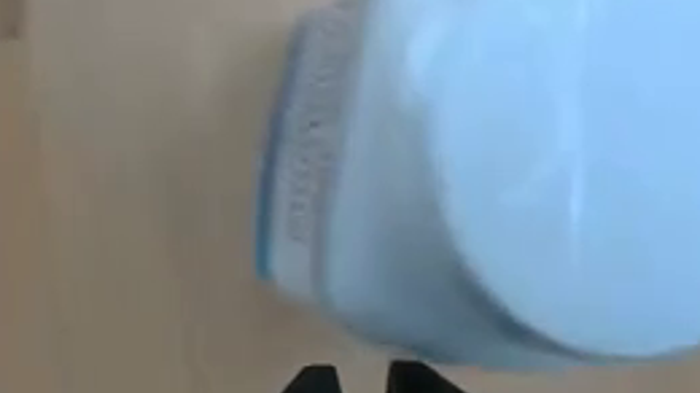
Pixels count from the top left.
How far from the camera would you say the point at x=181, y=302 is?
291 mm
How far from the camera would you say the point at x=9, y=179 is?
274 mm
From the viewpoint of this shot, is the point at x=265, y=76 under 160 mm away? (yes/no)
no
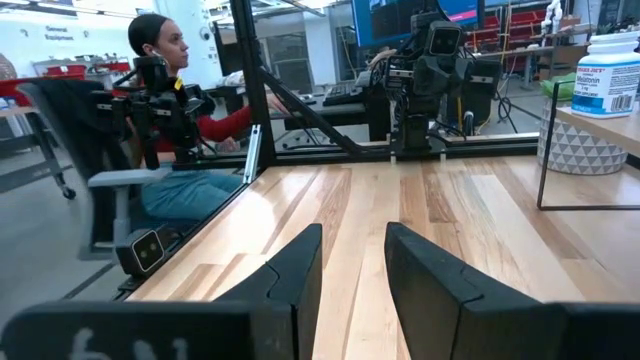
How far from the camera would you say the point at x=463, y=159 is?
750 mm
How far from the camera would you say the point at x=320, y=106 is?
1499 mm
From the viewpoint of this shot, is the point at x=312, y=34 under 8000 mm away? (yes/no)
yes
